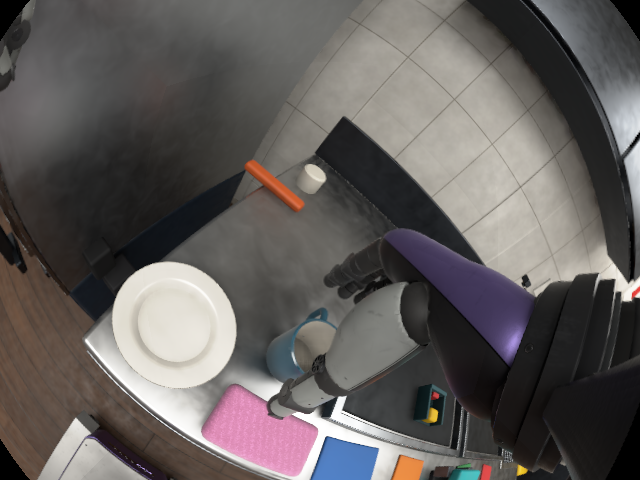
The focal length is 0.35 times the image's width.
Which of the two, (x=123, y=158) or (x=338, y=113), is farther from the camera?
(x=338, y=113)

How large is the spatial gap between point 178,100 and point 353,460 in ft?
2.54

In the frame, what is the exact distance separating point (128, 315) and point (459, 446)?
0.79 m

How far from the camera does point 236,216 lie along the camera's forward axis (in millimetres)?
430

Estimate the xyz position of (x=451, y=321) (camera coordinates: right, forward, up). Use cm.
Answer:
(5.9, 8.6, -3.7)

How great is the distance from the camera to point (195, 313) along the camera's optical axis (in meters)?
0.28

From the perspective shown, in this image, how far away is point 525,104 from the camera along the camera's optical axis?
25.53 inches

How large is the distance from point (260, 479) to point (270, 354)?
117.3 cm

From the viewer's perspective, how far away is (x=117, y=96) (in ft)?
0.71

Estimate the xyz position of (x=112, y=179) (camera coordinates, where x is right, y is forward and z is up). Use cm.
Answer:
(-45.0, 33.4, 13.1)

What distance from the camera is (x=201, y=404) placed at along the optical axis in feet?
0.70

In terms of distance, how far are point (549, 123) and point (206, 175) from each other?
1.65 meters

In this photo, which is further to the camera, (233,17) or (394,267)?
(233,17)

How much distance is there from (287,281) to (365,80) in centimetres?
104.9

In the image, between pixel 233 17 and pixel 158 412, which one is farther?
pixel 233 17

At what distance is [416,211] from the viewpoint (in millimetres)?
776

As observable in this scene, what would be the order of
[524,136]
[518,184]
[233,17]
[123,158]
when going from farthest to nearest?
[518,184] → [524,136] → [123,158] → [233,17]

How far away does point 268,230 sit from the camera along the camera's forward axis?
0.46m

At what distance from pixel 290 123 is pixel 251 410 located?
1.31 m

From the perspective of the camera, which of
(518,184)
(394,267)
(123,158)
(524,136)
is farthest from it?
(518,184)

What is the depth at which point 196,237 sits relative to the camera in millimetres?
352

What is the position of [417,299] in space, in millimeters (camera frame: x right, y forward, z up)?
(53, 114, -33)

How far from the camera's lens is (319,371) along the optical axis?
0.14 m
